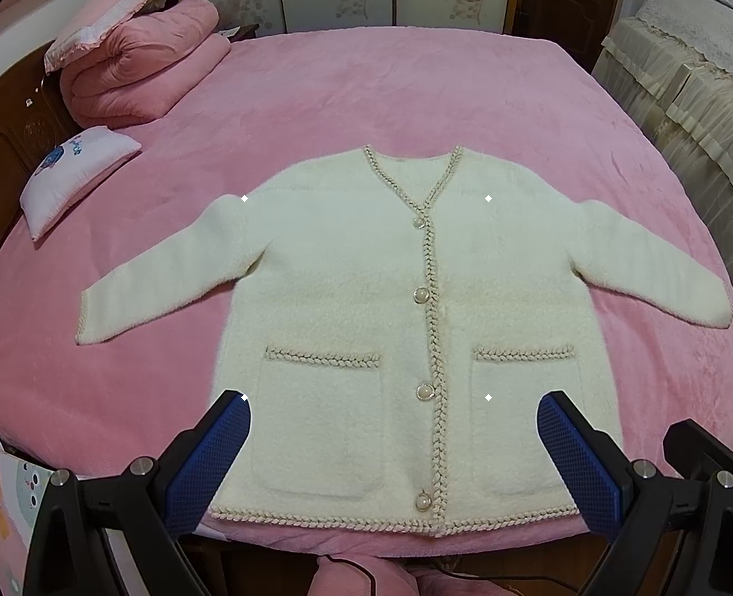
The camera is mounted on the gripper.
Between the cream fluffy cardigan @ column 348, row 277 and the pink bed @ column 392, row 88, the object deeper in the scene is the pink bed.
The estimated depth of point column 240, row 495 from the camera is 365 mm.
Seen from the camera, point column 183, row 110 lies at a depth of 858 mm.
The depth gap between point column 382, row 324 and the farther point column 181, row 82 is 423 mm.
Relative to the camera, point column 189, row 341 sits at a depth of 484 mm.
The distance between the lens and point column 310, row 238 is 544 mm.
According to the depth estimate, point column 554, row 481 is 343 mm from the camera.
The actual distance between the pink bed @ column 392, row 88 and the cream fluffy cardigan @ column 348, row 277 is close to 614 mm.
